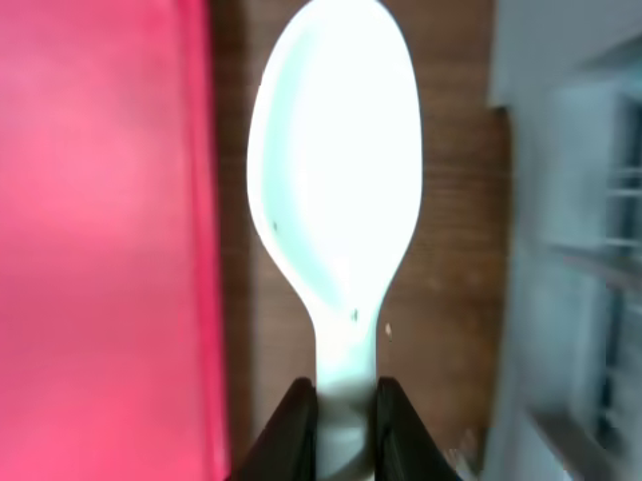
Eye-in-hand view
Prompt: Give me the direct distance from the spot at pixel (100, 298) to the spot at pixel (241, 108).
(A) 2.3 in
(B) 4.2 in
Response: B

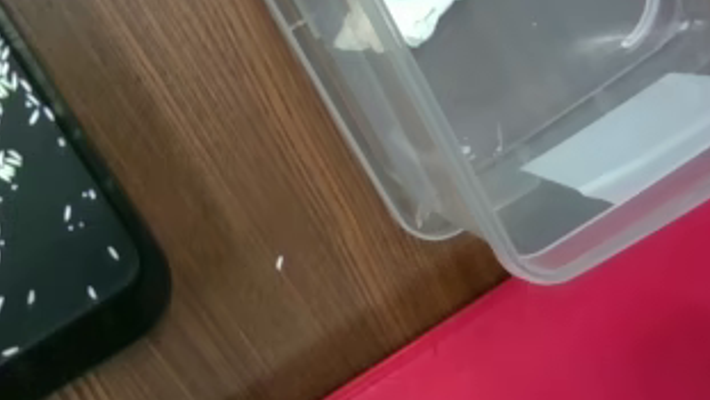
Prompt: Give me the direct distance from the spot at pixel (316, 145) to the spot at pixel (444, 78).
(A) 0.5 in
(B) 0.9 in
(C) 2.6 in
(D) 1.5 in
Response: C

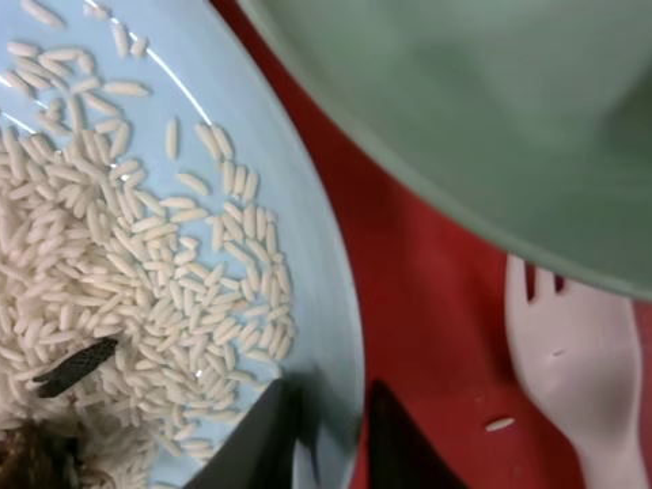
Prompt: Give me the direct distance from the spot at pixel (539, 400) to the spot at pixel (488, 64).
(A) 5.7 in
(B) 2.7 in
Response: B

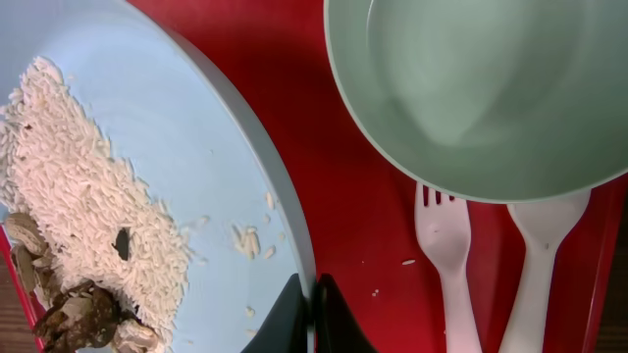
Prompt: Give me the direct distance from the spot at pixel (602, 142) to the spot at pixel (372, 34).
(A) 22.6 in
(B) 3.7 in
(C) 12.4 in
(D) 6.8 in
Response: B

